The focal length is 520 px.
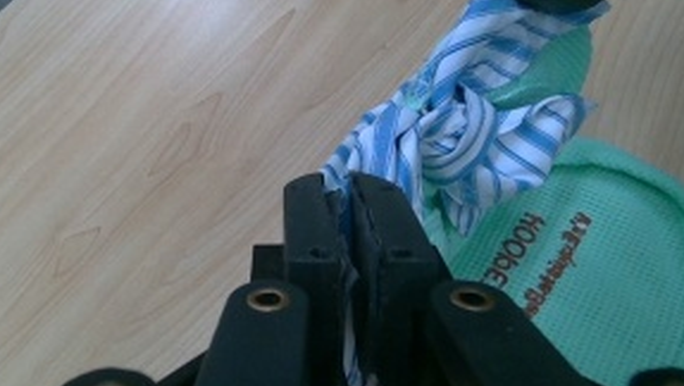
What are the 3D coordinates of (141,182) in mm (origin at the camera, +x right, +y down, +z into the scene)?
(-106, -6, 265)

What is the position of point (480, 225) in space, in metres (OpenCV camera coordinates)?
(0.060, 0.014, 0.238)

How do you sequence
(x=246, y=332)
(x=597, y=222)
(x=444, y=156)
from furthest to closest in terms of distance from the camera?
1. (x=597, y=222)
2. (x=444, y=156)
3. (x=246, y=332)

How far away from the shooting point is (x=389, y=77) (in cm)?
28.4

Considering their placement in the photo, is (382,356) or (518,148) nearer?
(382,356)

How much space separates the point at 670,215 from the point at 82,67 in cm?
31.9

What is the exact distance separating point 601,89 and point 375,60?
114 millimetres

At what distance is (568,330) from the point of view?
0.220 meters

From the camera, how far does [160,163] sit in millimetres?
269

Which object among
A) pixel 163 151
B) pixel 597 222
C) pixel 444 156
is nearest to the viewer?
pixel 444 156

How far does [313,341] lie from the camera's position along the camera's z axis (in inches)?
3.12

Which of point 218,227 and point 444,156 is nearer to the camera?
point 444,156

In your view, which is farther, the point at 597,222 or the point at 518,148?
the point at 597,222

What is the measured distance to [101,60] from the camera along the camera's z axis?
1.000ft

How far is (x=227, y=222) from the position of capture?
0.252 metres

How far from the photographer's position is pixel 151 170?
0.879 ft

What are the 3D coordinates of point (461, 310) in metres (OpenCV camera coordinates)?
(0.015, 0.016, 0.071)

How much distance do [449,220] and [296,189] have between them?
0.218 ft

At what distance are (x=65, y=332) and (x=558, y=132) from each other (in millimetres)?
222

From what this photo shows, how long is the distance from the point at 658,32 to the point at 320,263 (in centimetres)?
28.2

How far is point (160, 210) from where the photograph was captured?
25.6 cm

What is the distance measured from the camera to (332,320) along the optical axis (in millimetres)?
79

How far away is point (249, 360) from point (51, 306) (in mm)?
223
